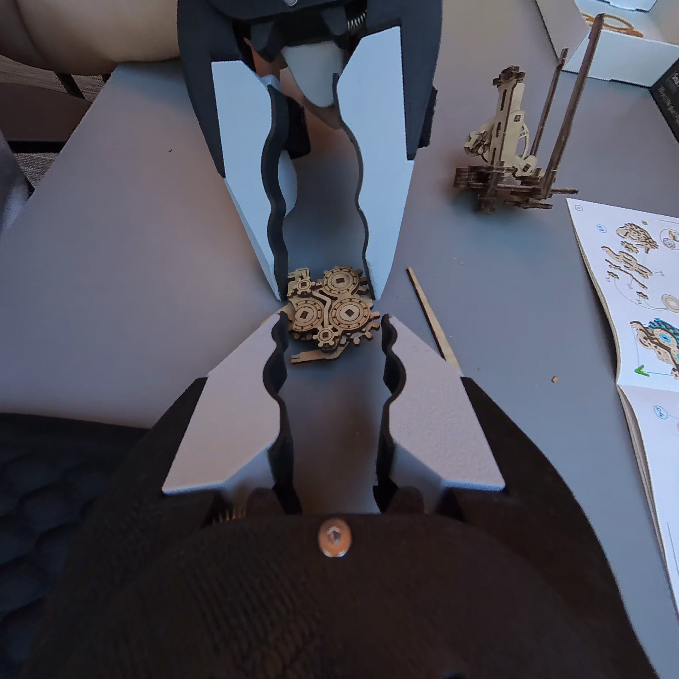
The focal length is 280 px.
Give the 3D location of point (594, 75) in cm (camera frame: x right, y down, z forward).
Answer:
(26.8, -27.8, 30.0)

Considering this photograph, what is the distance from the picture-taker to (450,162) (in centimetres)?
22.8

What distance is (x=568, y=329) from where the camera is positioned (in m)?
0.18

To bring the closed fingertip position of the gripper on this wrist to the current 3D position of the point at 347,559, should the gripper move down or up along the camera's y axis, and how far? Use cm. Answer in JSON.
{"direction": "down", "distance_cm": 5.0}

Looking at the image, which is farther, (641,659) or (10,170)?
(10,170)

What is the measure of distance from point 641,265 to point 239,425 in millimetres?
292

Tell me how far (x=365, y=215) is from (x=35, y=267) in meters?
0.18

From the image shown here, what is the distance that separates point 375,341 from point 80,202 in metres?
0.20

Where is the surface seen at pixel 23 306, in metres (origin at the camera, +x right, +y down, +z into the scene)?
(-0.163, -0.017, 0.147)

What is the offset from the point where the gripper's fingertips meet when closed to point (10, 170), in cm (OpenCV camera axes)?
(-21.5, -9.8, 3.4)

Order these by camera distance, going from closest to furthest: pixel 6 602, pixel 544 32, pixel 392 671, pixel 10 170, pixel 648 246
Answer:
pixel 392 671 < pixel 6 602 < pixel 10 170 < pixel 648 246 < pixel 544 32

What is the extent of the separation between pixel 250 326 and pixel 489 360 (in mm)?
141

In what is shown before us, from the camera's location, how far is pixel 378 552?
48 mm

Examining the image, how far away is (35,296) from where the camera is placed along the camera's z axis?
5.89 inches

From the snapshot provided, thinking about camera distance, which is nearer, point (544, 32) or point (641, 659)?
point (641, 659)

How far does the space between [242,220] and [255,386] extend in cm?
9.4

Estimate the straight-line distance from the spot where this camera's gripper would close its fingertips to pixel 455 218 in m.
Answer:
0.13

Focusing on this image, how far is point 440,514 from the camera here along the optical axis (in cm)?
6.7

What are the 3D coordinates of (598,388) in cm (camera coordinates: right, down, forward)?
(15.7, 3.0, 17.3)

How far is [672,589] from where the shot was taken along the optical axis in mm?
137

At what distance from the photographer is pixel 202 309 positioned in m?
0.16

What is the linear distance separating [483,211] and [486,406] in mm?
175

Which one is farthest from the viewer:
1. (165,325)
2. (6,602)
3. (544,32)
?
(544,32)

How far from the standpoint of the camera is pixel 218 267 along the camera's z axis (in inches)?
6.68

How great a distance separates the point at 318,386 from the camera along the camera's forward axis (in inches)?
5.99

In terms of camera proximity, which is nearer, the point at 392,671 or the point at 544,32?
the point at 392,671

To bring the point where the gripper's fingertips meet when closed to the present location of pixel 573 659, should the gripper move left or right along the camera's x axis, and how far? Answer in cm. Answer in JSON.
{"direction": "right", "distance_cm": 3.3}
